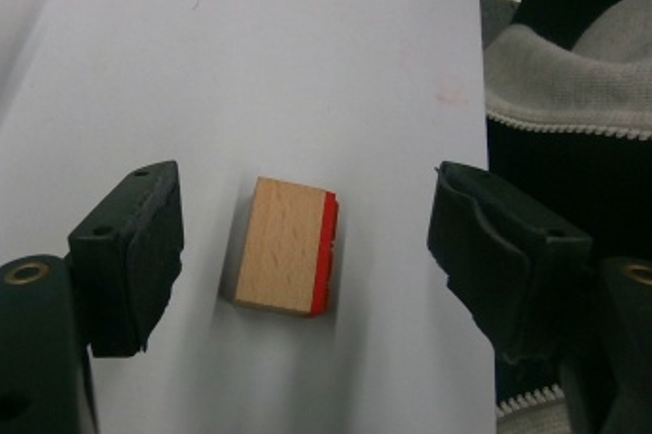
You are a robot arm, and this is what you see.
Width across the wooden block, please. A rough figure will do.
2 centimetres.
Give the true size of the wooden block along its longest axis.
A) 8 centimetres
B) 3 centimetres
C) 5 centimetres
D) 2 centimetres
B)
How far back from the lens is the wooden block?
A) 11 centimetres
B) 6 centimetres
A)
